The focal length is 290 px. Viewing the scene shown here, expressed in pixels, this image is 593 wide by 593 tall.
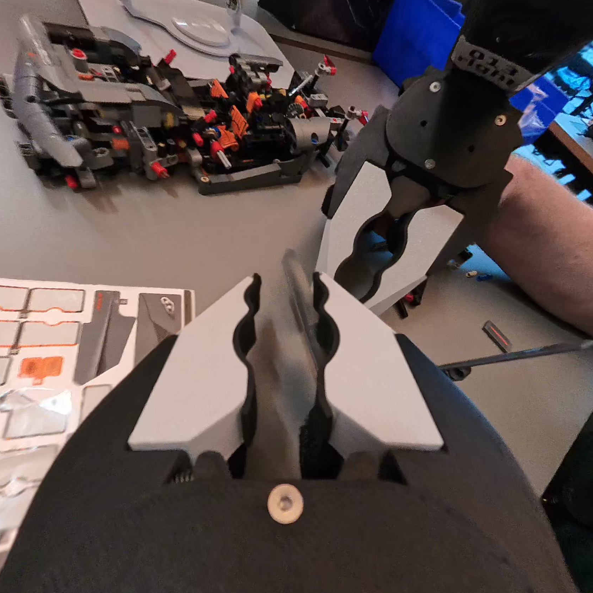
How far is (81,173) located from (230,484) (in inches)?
8.40

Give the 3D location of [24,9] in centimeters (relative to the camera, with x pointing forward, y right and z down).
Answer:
(24.4, -23.2, -24.4)

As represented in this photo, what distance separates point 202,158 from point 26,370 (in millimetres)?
172

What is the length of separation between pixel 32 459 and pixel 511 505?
0.540 ft

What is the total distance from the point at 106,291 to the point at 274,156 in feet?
0.62

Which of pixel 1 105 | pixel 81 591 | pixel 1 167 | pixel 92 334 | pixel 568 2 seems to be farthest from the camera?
pixel 1 105

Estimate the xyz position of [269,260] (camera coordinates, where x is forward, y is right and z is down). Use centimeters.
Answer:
(21.7, -2.1, -2.7)

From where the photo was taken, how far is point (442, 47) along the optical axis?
0.45 m

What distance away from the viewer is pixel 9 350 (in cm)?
12.8

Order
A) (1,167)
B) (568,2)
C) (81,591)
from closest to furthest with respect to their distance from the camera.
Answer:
(81,591), (568,2), (1,167)

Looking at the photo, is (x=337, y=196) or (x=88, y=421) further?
(x=337, y=196)

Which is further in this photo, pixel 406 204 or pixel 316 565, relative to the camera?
pixel 406 204

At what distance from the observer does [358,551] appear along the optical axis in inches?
1.69

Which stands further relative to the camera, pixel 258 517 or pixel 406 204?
pixel 406 204

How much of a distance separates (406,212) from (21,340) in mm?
233

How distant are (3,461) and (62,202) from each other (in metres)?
0.14

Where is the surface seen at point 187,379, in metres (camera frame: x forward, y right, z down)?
(0.076, -0.030, 0.023)

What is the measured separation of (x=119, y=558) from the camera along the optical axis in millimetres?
41

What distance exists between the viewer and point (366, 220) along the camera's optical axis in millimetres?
178

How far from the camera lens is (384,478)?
64 mm

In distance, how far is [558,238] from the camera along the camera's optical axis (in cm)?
26.8

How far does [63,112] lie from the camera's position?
0.618 ft

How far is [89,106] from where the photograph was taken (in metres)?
0.20
